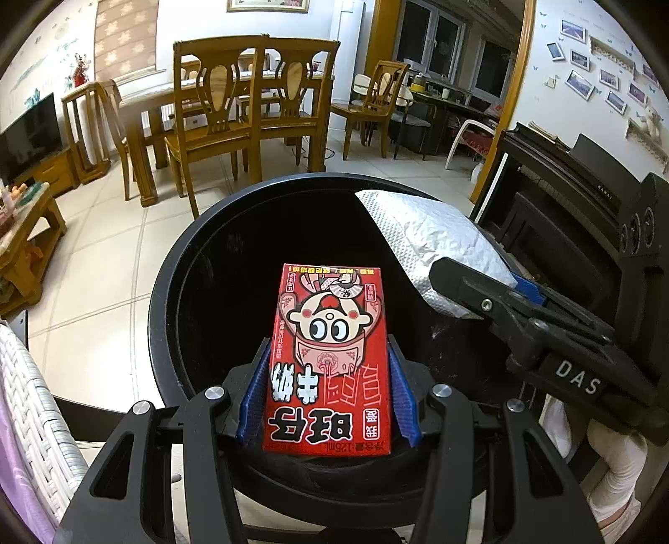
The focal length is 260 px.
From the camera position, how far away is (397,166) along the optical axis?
220.0 centimetres

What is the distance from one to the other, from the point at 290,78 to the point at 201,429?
1497 mm

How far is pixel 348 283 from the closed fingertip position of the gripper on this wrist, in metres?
0.04

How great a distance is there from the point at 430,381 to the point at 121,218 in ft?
6.31

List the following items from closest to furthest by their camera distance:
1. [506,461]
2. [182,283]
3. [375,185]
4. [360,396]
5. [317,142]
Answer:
[506,461]
[360,396]
[182,283]
[375,185]
[317,142]

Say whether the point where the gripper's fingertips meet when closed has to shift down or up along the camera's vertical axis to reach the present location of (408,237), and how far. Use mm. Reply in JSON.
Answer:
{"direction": "up", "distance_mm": 62}

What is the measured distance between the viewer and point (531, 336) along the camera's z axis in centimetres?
6.4

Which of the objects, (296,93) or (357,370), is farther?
(296,93)

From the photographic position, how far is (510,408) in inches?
2.37

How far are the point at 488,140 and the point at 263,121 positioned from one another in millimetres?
2211

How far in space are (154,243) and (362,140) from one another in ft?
7.40

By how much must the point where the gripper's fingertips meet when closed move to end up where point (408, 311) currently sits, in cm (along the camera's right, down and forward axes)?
(9.4, 0.3, 16.6)

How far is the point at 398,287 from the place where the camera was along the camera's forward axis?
0.30 m

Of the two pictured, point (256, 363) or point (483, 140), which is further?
point (483, 140)

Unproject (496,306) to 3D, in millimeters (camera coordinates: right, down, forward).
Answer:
(64, 11, 85)

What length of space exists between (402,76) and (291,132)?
1320 millimetres

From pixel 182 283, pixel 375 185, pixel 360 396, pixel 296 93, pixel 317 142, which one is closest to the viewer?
pixel 360 396

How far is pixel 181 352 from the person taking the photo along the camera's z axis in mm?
115

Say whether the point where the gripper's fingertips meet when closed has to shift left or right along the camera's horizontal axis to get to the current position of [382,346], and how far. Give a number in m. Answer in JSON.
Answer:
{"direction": "right", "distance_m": 0.022}

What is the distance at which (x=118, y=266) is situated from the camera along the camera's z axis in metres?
1.02

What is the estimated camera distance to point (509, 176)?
4.258ft

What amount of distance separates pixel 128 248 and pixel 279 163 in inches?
51.13

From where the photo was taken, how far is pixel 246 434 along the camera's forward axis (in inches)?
2.55

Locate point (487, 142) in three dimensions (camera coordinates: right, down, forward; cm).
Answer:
(160.2, -139.0, 200.1)

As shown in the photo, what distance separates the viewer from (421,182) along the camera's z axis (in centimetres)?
203.7

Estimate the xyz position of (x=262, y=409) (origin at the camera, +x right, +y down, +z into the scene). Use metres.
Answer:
(-0.025, 0.049, 0.087)
